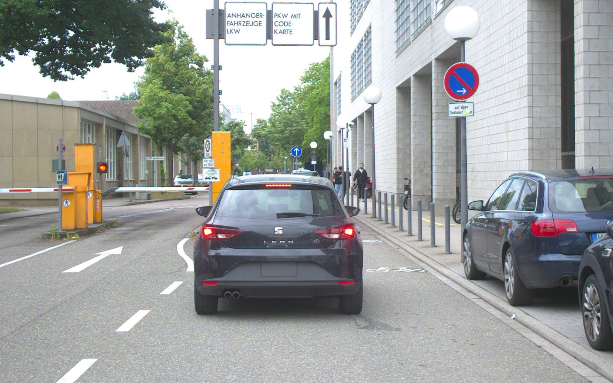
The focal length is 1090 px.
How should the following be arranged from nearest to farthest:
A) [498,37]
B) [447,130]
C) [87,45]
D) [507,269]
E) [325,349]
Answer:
[325,349]
[507,269]
[498,37]
[447,130]
[87,45]

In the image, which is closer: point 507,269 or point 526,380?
point 526,380

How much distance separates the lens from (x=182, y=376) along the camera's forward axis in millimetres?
8134

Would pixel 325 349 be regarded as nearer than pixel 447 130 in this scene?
Yes

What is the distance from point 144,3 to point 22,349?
29.6 m

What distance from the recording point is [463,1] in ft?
95.8

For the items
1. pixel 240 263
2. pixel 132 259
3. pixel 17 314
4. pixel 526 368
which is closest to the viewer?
pixel 526 368

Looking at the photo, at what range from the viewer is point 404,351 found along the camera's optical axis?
30.7ft

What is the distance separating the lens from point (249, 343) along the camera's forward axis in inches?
381

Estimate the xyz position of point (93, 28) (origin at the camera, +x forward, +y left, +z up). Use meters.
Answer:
(40.06, 7.72, 5.80)

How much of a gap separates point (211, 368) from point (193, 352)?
2.39 ft

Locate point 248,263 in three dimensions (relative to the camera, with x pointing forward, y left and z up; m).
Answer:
(10.32, 0.53, -0.71)

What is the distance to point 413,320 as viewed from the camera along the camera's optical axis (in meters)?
11.2

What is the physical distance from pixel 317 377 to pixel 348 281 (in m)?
2.38

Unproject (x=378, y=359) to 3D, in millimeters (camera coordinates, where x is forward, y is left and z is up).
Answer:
(8901, -604, -1386)

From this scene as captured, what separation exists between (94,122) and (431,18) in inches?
1040

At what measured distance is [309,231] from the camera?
410 inches

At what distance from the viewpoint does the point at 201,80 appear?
68201mm

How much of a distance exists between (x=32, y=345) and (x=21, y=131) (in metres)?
46.0

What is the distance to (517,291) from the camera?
1190cm

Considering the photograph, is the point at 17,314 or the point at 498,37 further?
the point at 498,37

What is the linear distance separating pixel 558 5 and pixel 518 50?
1760 millimetres

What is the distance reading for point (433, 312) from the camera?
11805 mm
